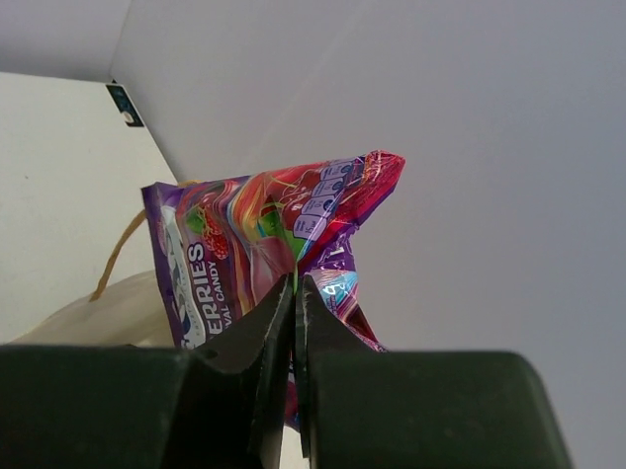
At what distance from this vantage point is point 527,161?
1.261ft

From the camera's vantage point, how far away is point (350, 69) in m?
0.482

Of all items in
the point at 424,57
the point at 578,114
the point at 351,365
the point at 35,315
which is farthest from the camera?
the point at 35,315

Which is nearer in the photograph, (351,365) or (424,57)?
(351,365)

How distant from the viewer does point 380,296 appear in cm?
51.2

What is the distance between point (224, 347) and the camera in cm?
7.8

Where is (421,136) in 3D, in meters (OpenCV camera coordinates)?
(0.124, -0.111, 0.443)

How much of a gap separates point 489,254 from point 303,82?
325mm

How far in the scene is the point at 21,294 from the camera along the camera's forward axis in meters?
0.470

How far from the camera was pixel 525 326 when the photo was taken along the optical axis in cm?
40.6

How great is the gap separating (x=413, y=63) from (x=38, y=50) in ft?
2.152

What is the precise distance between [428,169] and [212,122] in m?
0.386

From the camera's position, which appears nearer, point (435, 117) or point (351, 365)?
point (351, 365)

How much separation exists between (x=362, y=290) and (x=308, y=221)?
40.4cm

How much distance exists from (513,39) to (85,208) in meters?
0.601

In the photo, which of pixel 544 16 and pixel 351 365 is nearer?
pixel 351 365

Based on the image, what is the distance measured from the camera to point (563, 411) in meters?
0.396

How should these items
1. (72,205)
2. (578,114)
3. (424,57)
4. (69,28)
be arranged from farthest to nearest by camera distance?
(69,28) → (72,205) → (424,57) → (578,114)

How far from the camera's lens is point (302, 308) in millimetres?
106

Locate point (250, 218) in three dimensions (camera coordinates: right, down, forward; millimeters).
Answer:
(-25, -6, 154)

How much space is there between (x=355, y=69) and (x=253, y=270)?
0.394 metres

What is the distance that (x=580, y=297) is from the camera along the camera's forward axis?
373 mm

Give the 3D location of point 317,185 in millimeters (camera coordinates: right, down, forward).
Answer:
(2, -18, 146)
